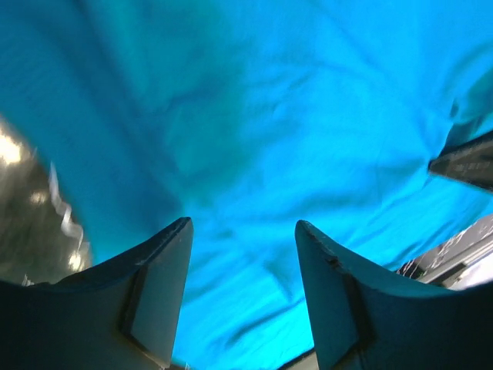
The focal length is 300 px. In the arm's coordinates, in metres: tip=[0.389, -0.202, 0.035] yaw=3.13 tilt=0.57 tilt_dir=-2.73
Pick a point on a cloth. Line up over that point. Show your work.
Cloth: at (250, 117)
Spot straight below the gripper: (224, 203)
Offset right in the image ≈ 0.013 m
Offset up in the image ≈ 0.048 m
Image right, in the arm's axes = (cos(yaw), sin(yaw)) = (cos(3.13), sin(3.13)) = (-1.000, 0.012)
Image up, in the arm's axes = (-sin(yaw), cos(yaw)) = (-0.012, -1.000)
Move = offset right · image right + offset up · image up = 0.013 · (-1.000, 0.012) + 0.048 · (-0.012, -1.000) = (-0.014, -0.048) m
Goal = tip + move = (0.389, -0.202) + (-0.014, -0.048) = (0.375, -0.250) m
Distance to move = √((-0.014)² + (-0.048)²) = 0.050 m
Lined up to begin with (within 0.02 m)? 0.050 ≥ 0.02, so no
